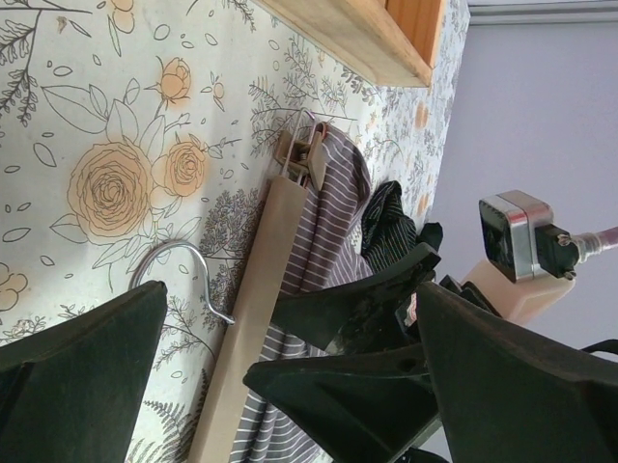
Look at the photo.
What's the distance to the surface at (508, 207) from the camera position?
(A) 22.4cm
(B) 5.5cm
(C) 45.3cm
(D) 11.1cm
A
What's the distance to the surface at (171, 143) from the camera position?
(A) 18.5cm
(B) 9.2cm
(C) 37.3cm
A
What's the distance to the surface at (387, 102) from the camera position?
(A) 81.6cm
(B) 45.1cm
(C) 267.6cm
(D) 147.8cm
B
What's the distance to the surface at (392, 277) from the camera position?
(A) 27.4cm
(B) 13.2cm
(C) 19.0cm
A
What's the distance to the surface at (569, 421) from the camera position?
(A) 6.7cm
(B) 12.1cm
A
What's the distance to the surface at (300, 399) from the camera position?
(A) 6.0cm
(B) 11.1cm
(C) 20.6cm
C
